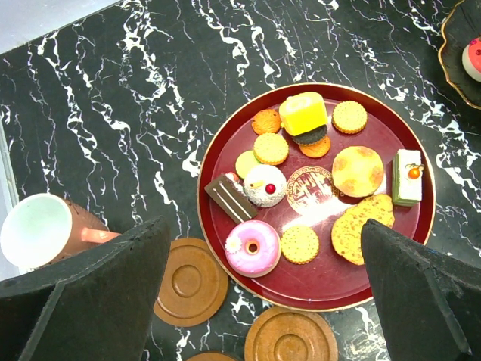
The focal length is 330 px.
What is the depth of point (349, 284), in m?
0.40
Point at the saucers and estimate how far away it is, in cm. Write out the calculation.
Location: (190, 280)
Edge pixels: (183, 326), (205, 245)
Span in the image = √((205 − 183)² + (326 − 245)²) = 84 px
True span ≈ 10.1 cm
Depth = focal length × true span ÷ span in the image = 330 × 10.1 ÷ 84 = 39.7 cm
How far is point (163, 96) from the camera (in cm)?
50.7
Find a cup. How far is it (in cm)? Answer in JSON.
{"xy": [45, 229], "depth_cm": 36.0}
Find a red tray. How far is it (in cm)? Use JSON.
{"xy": [333, 271], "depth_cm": 40.7}
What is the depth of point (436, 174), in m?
0.43
